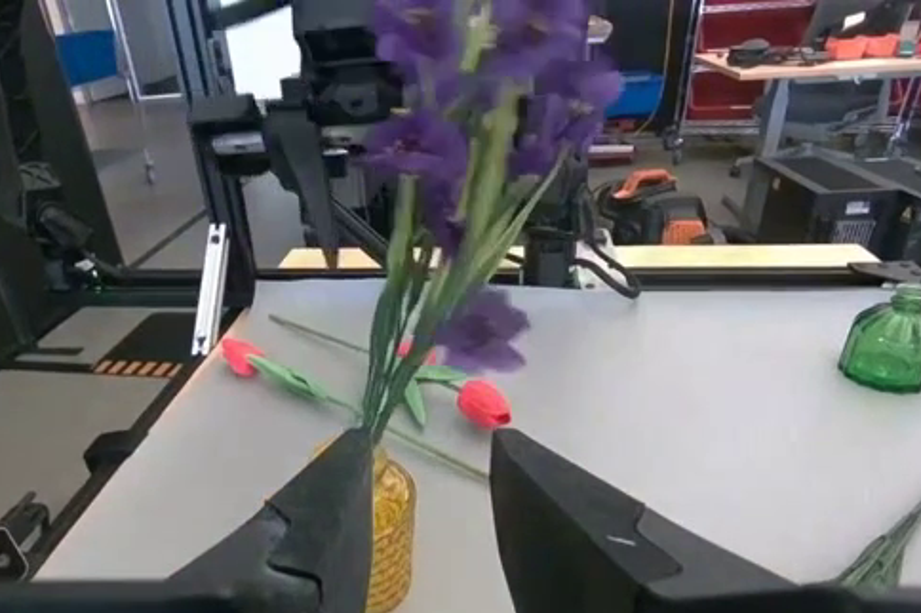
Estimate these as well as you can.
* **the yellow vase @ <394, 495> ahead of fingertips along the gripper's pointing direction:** 20 centimeters.
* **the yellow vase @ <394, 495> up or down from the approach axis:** Down.
